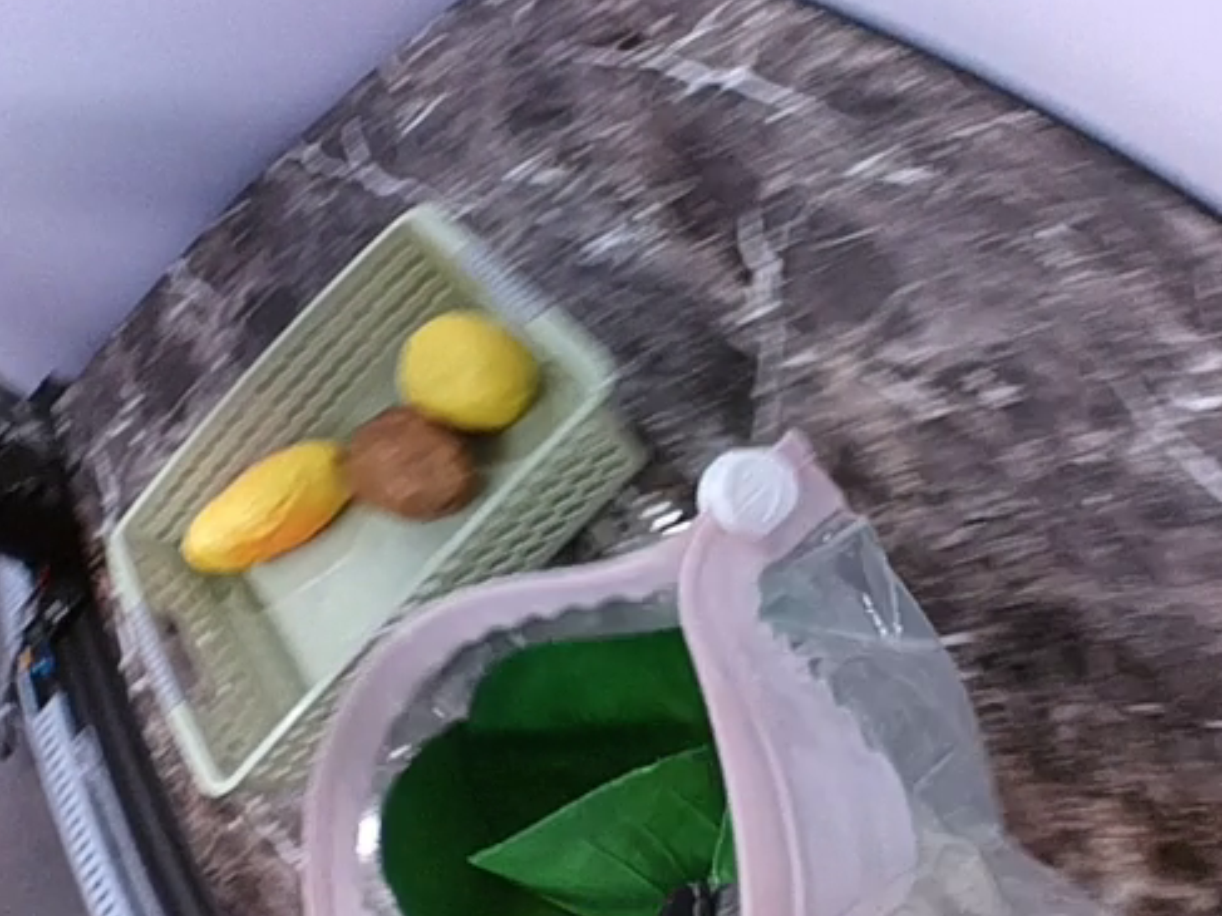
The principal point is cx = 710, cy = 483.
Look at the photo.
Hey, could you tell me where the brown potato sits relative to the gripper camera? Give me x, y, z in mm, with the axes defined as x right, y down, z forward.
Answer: (-157, -7, 436)
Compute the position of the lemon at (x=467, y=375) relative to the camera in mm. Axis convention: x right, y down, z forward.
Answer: (-132, -59, 456)
